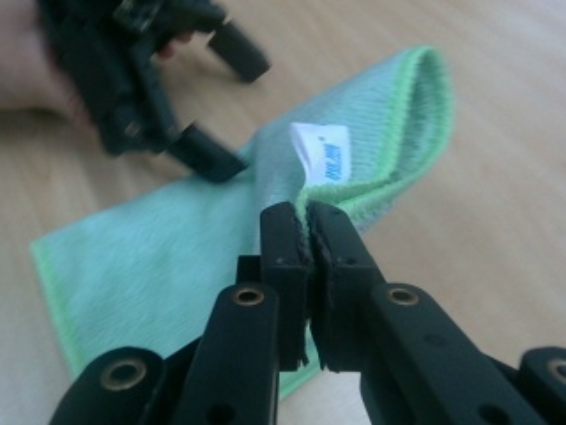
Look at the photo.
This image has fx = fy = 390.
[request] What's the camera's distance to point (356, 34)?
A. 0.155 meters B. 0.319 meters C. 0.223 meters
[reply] B
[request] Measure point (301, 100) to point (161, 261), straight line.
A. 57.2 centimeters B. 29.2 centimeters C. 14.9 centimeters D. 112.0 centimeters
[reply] C
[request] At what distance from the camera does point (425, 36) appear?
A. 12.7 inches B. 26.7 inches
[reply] A
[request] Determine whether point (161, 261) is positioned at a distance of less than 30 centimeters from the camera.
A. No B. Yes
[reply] B
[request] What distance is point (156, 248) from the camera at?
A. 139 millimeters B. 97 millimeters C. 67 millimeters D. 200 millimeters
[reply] D
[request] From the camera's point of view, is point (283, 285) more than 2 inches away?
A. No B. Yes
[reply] B
